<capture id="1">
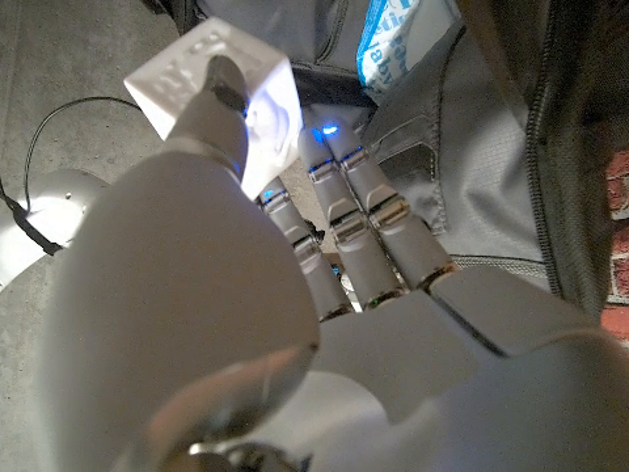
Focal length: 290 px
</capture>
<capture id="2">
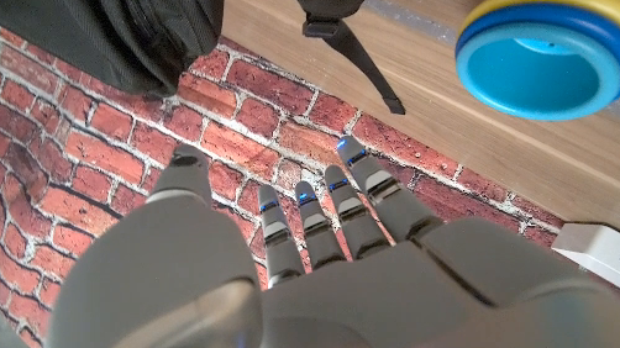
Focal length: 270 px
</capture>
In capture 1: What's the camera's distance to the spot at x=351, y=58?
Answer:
0.356 m
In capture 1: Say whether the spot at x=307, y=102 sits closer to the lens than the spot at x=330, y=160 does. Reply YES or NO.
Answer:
NO
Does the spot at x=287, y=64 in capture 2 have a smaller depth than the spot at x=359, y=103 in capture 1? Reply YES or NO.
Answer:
NO
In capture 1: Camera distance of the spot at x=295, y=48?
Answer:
0.353 m
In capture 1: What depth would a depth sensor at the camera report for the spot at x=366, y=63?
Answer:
0.332 m
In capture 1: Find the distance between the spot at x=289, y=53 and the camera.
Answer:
0.357 m
